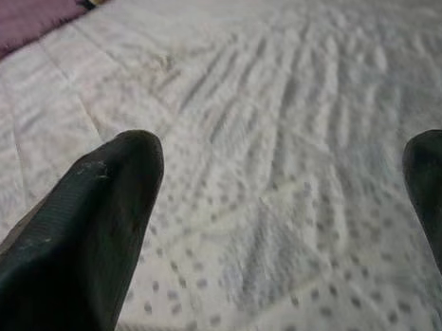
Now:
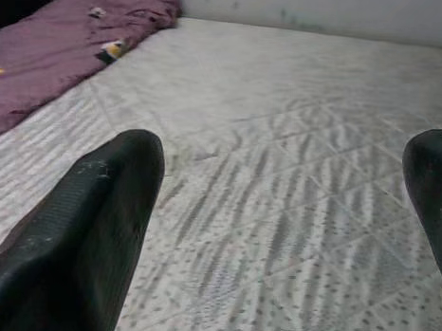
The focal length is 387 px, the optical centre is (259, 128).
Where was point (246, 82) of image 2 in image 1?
[234, 1]
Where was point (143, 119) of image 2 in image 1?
[131, 37]
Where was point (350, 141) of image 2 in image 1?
[352, 22]
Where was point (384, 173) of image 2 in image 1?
[393, 37]
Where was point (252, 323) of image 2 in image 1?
[274, 154]
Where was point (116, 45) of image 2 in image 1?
out of view
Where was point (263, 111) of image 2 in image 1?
[256, 15]
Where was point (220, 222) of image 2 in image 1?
[225, 91]
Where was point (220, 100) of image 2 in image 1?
[210, 15]
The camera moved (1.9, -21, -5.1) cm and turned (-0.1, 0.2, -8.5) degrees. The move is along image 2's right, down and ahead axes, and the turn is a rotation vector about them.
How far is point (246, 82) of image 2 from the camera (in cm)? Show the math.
Same point in image 1: (234, 1)
Lens distortion: small
Without the rotation = (234, 1) rotated by (0.1, -0.2, 8.5) degrees = (252, -2)
Parallax in y = -2 - 82 = -84 px
Pixels from centre = -2 - 128 = -130 px
Depth = (focal length * move down - pixels from centre * move ahead) / parallax = (387 * (-21) - (-130) * (-5.1)) / (-84) = (-8127 - 663) / (-84) = -8790 / (-84) = 104.6 cm
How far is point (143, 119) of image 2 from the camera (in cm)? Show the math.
Same point in image 1: (131, 37)
Lens distortion: small
Without the rotation = (131, 37) rotated by (0.1, -0.2, 8.5) degrees = (144, 18)
Parallax in y = 18 - 119 = -101 px
Pixels from centre = 18 - 128 = -110 px
Depth = (focal length * move down - pixels from centre * move ahead) / parallax = (387 * (-21) - (-110) * (-5.1)) / (-101) = (-8127 - 561) / (-101) = -8688 / (-101) = 86.0 cm
